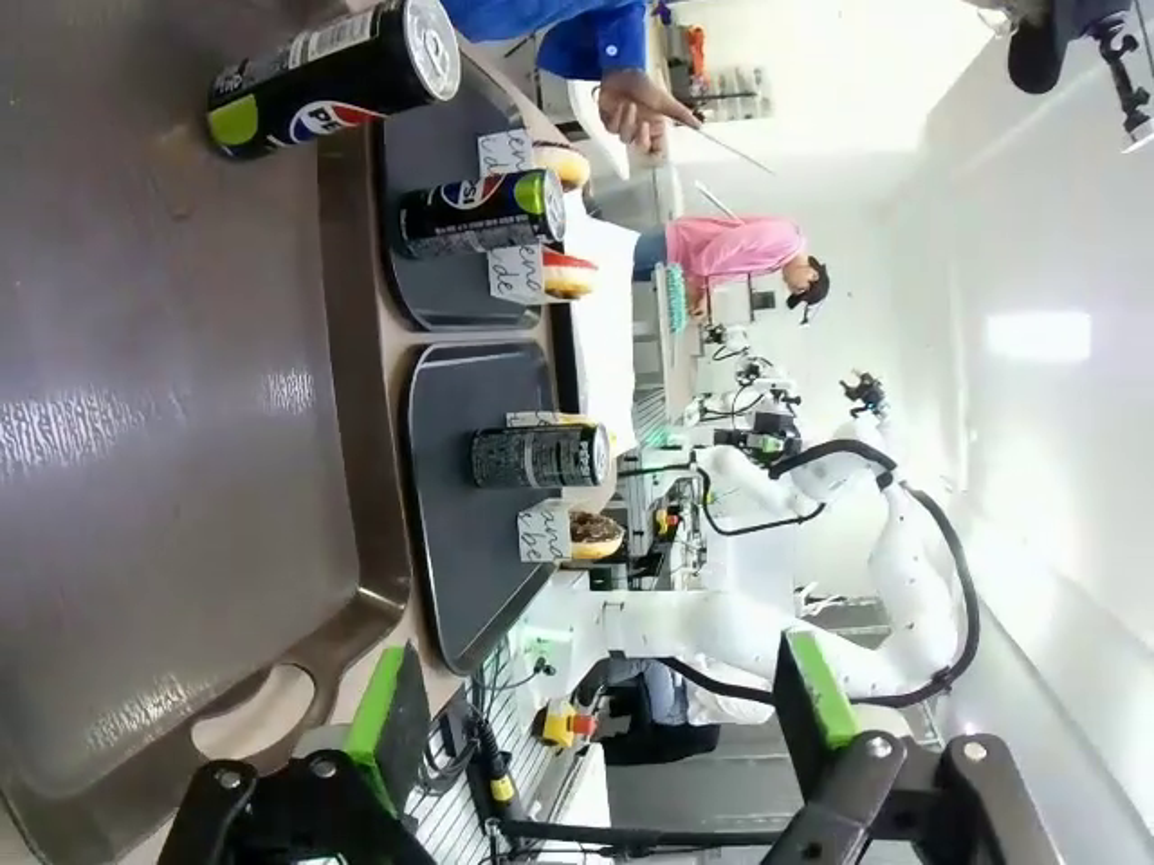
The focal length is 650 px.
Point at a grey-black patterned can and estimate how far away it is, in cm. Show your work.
Pixel: (567, 455)
Opposite edges: (540, 426), (540, 487)
Span in the image = 487 - 426 = 61 px
Real span ≈ 5.2 cm
Distance from the camera = focal length * real span / span in the image = 650 * 5.2 / 61 = 55.4 cm
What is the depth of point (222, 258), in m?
0.274
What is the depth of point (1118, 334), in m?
2.067
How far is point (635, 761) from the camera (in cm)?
330.1
